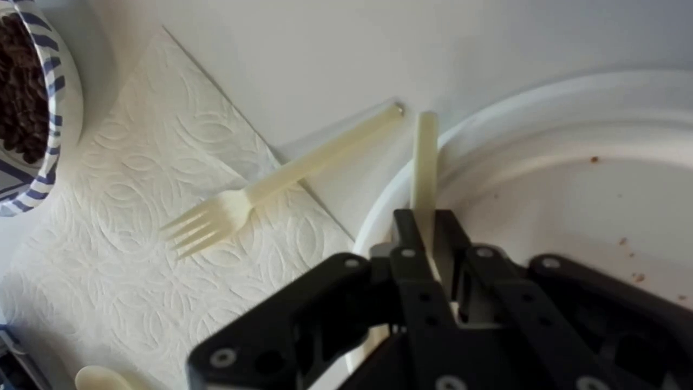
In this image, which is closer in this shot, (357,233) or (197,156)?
(357,233)

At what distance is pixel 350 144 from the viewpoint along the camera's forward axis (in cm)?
19.2

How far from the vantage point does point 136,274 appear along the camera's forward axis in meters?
0.264

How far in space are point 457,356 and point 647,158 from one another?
0.127 m

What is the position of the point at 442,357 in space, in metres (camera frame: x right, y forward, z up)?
(0.018, 0.075, -0.030)

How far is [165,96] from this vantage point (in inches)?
8.82

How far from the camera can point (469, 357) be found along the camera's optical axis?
7.8 cm

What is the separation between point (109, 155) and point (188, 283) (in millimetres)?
94

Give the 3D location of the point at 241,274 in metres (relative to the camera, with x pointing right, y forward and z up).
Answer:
(-0.064, 0.235, -0.046)

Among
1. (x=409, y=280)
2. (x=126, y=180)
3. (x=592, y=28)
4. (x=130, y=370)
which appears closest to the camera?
(x=409, y=280)

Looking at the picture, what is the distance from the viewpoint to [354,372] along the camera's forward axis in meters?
0.084

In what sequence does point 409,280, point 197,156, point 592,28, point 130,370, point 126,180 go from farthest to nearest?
1. point 130,370
2. point 126,180
3. point 197,156
4. point 592,28
5. point 409,280

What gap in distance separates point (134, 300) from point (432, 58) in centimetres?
24.5

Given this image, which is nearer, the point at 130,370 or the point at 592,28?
the point at 592,28

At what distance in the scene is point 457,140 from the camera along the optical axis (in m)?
0.170

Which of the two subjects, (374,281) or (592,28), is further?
(592,28)

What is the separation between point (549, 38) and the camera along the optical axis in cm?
15.7

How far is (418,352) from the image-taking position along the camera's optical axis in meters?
0.077

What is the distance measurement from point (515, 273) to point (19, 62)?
309mm

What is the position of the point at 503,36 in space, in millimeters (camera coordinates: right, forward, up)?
(63, 162, 66)

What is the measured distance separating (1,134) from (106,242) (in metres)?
0.104

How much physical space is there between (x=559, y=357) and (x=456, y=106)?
0.397 feet

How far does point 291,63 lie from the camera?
0.195 meters
